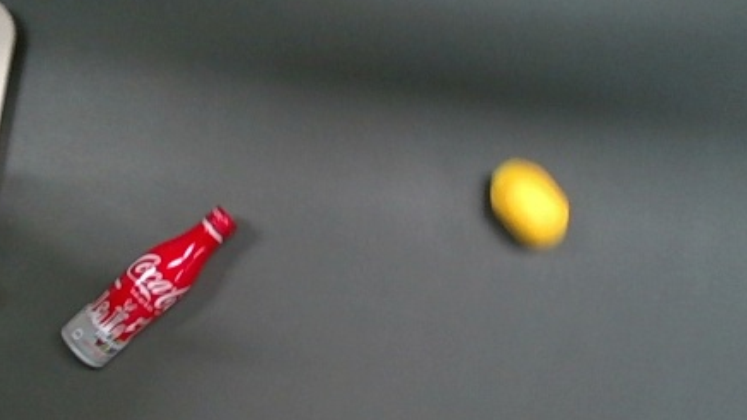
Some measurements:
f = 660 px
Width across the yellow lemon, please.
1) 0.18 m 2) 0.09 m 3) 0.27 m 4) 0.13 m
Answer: 2
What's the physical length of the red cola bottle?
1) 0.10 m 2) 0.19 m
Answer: 2
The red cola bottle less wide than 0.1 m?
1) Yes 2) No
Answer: 1
